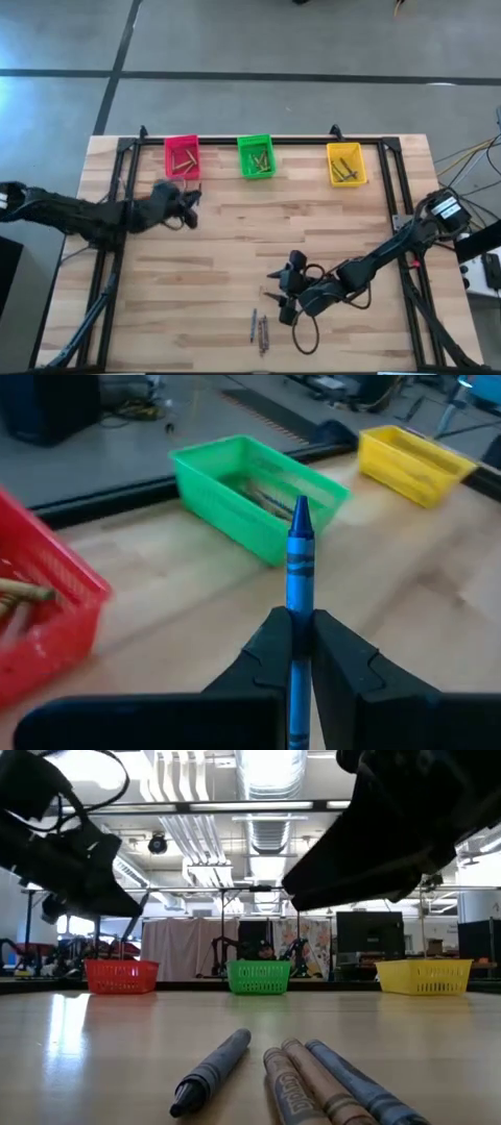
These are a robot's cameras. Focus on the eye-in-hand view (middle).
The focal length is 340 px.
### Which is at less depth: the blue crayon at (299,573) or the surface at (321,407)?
Of the blue crayon at (299,573) and the surface at (321,407), nearest the camera position is the blue crayon at (299,573).

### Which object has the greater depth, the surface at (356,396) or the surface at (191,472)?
Checking the surface at (356,396) against the surface at (191,472), the farther from the camera turns out to be the surface at (356,396).

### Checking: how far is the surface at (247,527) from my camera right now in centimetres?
The surface at (247,527) appears at a camera distance of 30.4 centimetres.

